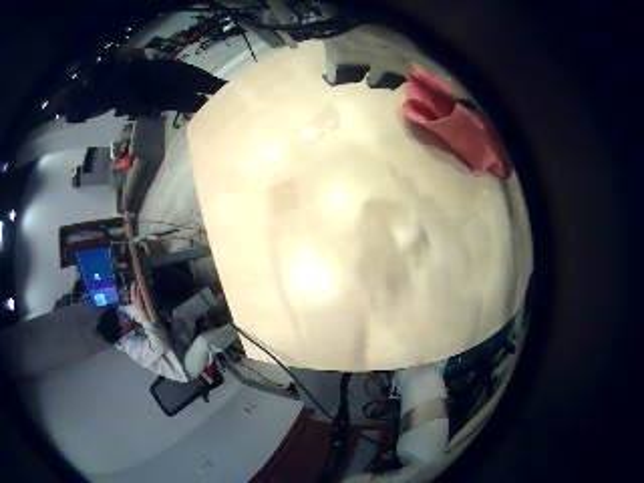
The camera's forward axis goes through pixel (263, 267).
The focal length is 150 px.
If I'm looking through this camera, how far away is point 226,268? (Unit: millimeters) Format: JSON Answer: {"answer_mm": 355}
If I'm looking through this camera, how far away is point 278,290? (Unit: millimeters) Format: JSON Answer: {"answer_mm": 285}
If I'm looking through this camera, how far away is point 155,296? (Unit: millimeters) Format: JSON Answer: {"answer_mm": 1552}
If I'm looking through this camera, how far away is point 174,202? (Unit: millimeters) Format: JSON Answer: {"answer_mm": 1810}
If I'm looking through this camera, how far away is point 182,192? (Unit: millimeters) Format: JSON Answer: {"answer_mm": 1655}
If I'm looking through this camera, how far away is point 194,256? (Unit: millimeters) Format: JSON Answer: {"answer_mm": 1095}
